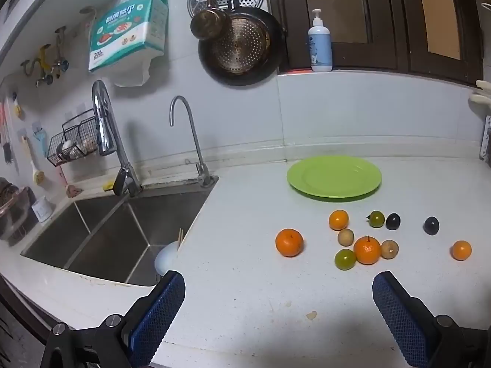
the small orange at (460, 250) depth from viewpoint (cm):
25.9
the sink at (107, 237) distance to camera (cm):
52.7
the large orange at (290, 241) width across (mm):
41
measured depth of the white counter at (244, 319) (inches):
9.9
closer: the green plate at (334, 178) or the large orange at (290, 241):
large orange
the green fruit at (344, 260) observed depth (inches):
11.4
